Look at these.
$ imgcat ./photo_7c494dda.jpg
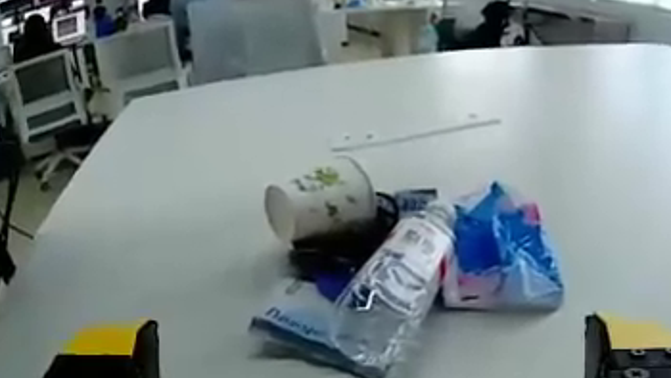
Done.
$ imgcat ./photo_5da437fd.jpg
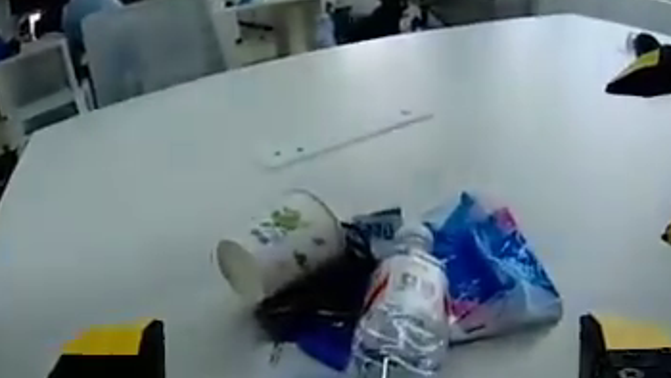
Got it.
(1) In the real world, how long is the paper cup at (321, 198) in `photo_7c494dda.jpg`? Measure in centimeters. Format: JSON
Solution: {"value_cm": 9.9}
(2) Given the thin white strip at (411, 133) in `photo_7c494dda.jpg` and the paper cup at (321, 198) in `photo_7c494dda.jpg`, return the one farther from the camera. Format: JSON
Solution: {"value": "thin white strip"}
